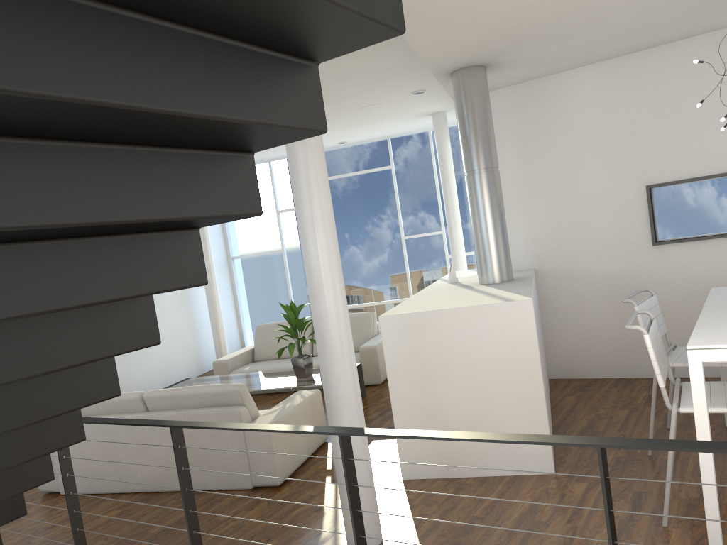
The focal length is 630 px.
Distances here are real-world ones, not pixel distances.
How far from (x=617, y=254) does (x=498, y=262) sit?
39.7 inches

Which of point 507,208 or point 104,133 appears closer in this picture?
point 104,133

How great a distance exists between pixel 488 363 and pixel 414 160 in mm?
4817

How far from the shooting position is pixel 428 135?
7378 millimetres

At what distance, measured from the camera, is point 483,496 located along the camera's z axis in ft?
9.39

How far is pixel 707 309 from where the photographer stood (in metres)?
2.65

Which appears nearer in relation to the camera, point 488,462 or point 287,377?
point 488,462

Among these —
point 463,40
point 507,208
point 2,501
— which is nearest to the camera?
point 2,501

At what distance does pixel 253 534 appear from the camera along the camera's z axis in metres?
2.82

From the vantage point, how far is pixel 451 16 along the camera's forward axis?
2.94 metres

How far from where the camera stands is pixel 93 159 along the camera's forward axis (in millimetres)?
1264

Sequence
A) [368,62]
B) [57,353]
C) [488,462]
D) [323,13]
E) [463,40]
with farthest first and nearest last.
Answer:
[368,62] > [463,40] > [488,462] > [57,353] > [323,13]

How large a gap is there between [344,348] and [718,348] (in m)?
1.30

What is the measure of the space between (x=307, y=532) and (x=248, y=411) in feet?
2.85

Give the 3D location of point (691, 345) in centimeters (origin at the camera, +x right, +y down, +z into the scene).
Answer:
(106, 19, 204)

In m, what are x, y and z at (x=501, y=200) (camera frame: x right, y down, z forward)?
(0.87, -0.56, 3.98)

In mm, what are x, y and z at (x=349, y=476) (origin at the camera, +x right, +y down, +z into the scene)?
(-39, 522, 1750)

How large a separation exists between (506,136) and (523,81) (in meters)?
0.40

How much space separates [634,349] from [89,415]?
3601 mm

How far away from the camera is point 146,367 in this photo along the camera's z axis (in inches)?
249

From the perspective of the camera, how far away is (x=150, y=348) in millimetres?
6422

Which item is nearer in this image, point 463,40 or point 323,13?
point 323,13

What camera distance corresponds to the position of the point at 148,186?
1374 millimetres
